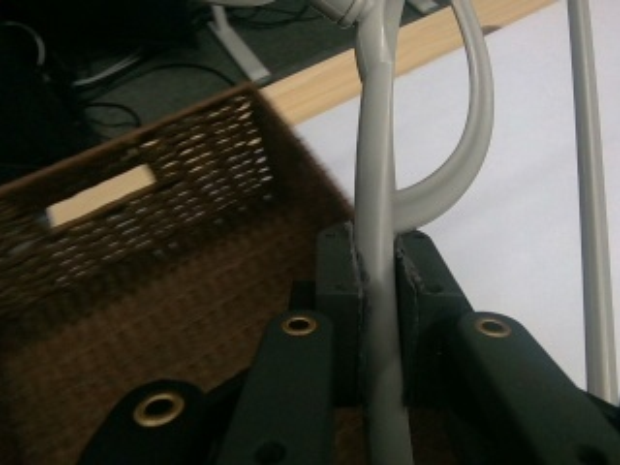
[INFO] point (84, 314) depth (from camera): 35.1cm
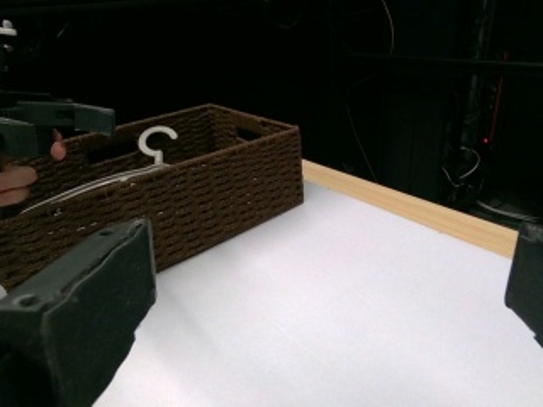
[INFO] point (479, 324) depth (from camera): 32.7cm
